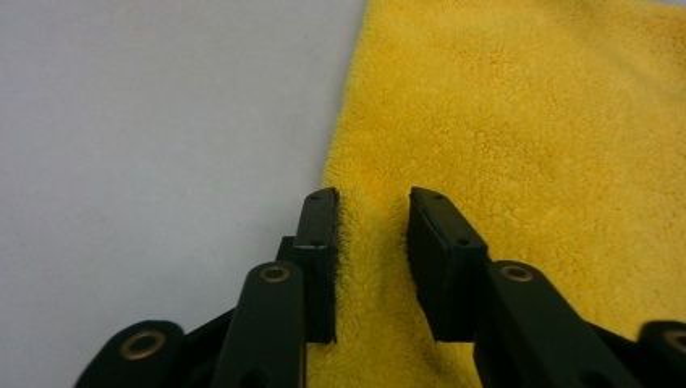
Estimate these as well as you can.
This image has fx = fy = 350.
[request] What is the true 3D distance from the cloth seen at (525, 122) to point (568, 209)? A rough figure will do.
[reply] Roughly 0.03 m.
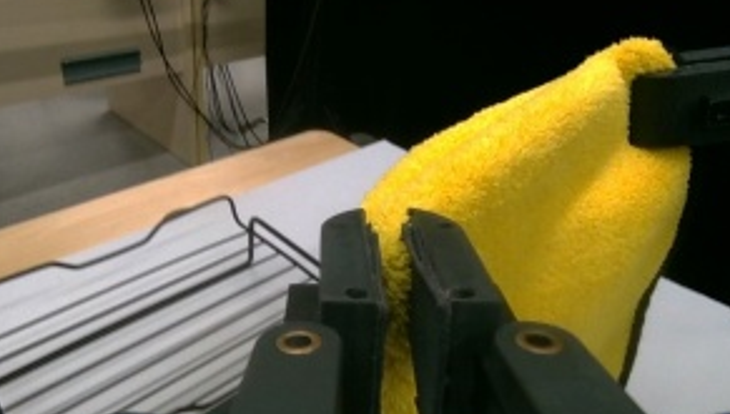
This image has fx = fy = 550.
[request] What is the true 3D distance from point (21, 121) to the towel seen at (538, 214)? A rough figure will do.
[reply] Roughly 2.18 m.
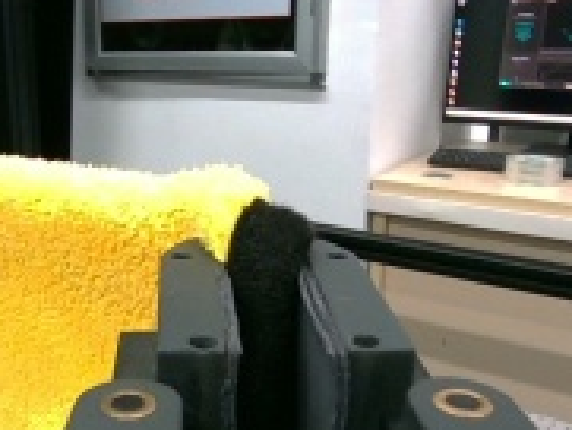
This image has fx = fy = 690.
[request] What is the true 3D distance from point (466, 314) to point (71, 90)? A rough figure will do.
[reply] Roughly 0.97 m.
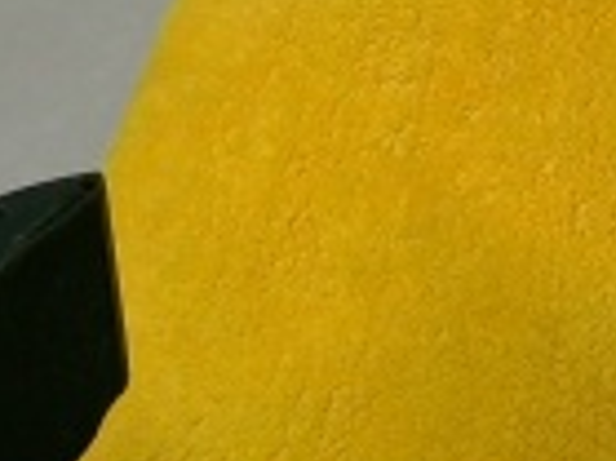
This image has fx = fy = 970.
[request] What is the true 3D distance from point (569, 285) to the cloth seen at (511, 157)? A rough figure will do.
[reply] Roughly 0.03 m.
